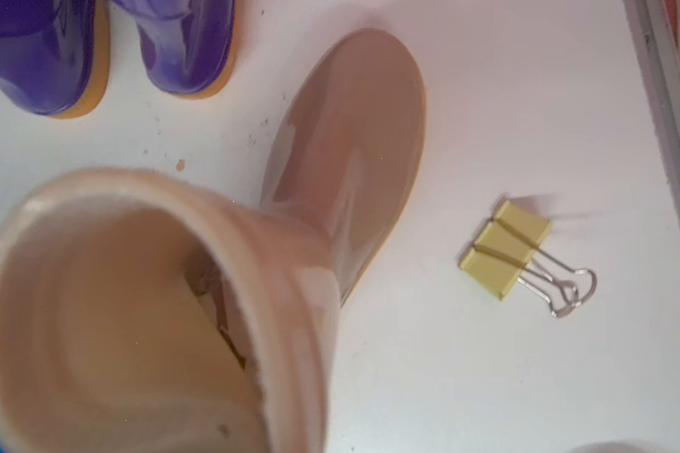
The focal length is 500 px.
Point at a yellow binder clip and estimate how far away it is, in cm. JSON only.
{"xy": [504, 257], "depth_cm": 30.9}
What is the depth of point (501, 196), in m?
0.33
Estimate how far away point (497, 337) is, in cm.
31.5
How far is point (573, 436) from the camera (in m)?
0.30
